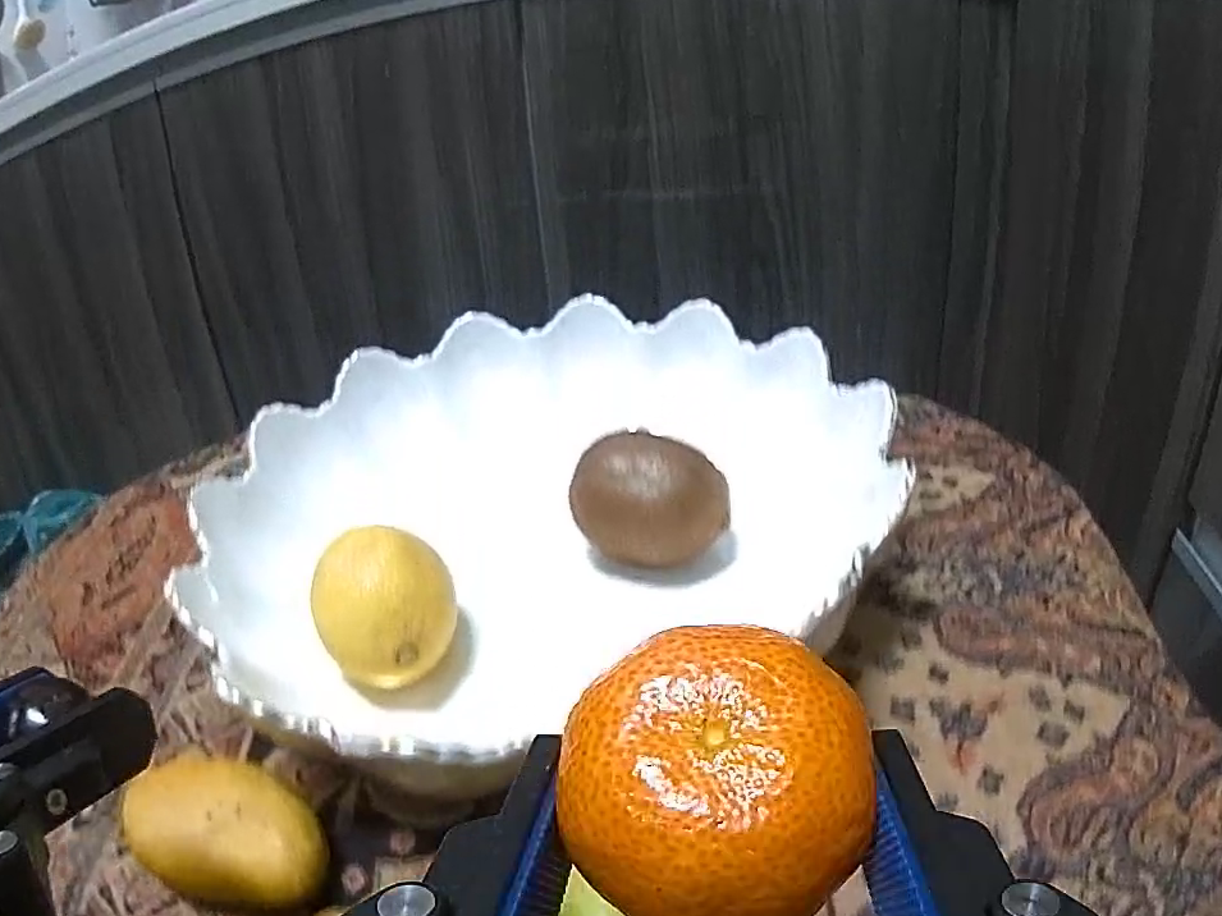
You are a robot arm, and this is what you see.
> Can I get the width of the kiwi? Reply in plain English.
64 millimetres
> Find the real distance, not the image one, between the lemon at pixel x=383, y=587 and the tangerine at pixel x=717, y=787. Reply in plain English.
It comes to 194 millimetres.
